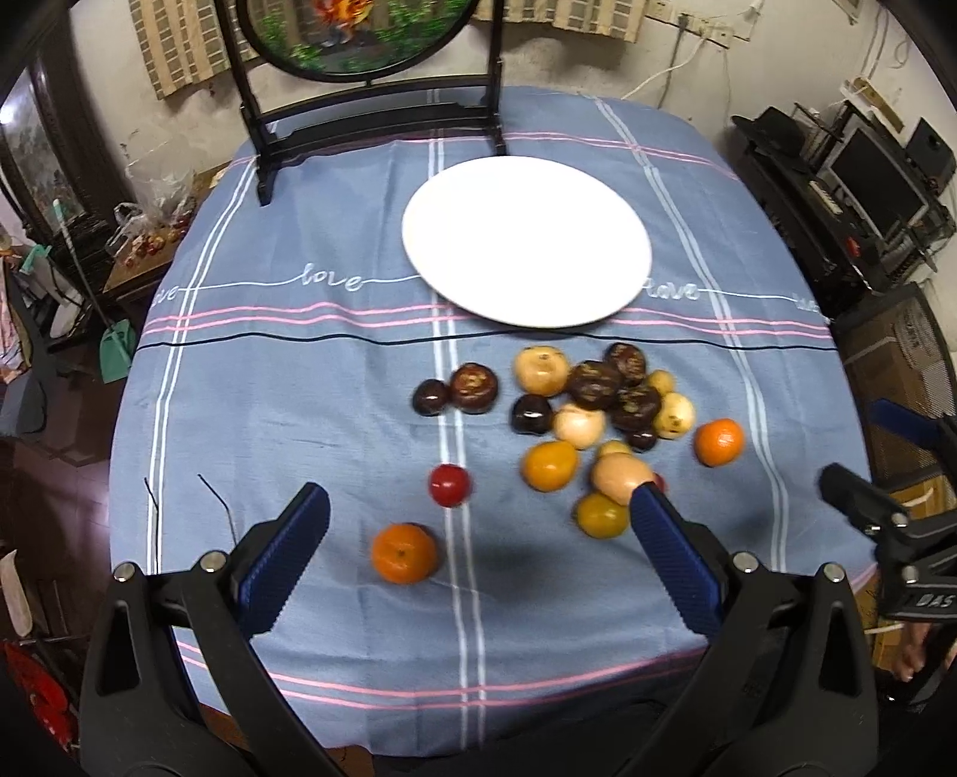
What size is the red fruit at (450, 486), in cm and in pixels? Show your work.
Physical size ≈ 3.1 cm
Edges: (428, 486), (471, 486)
Apparent size = 471 − 428 = 43 px
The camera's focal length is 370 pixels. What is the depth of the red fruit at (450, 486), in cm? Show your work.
Depth = focal length × physical size / apparent size = 370 × 3.1 / 43 = 26.7 cm
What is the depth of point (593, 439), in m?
0.28
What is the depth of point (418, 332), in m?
0.33
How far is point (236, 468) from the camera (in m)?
0.27
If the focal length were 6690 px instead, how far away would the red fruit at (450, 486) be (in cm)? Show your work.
Depth = focal length × physical size / apparent size = 6690 × 3.1 / 43 = 482.3 cm
